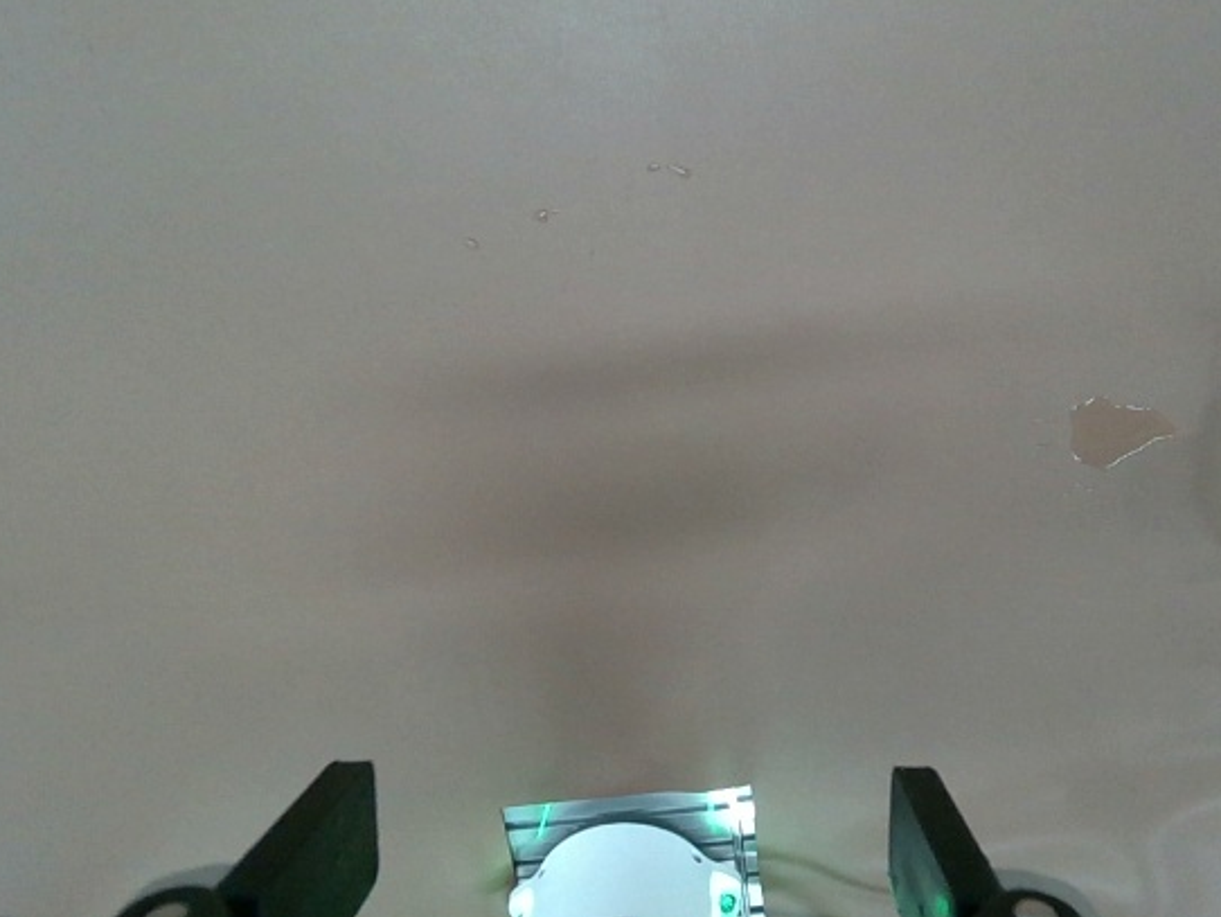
**Question:** Would shoving the spill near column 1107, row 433 rightward bring it closer to the middle of the picture?
**Answer:** no

**Question:** Would pulling the spill to the right bring it closer to the centre of the photo?
**Answer:** no

